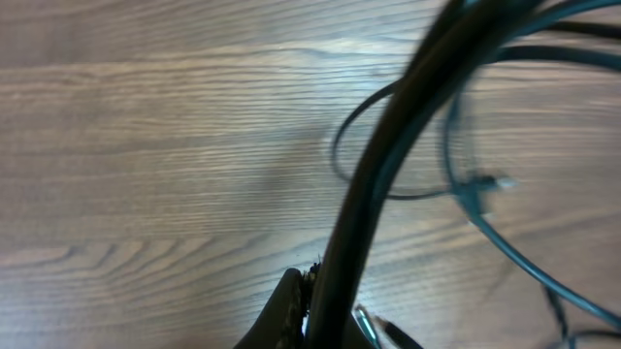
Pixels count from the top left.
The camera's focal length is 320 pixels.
From this vantage point, how far off is the spot at pixel (420,193) (cm)?
28.0 cm
Say the depth of the spot at pixel (200,202). Use cm.
28.2 cm
Is the spot at pixel (564,154) out past 40 cm from the camera? Write 1 for yes and 0 for no.
0
What's the distance from my viewpoint to the spot at pixel (176,164) (cm)?
27.8 cm
Depth of the spot at pixel (114,193) from the viewer (cm)?
28.2 cm
Less than 40 cm between the lens and the spot at pixel (272,27)? Write 1 for yes and 0 for no.
1
Please tell me the depth of the spot at pixel (81,255) as seen from the camera. Use cm.
29.0 cm
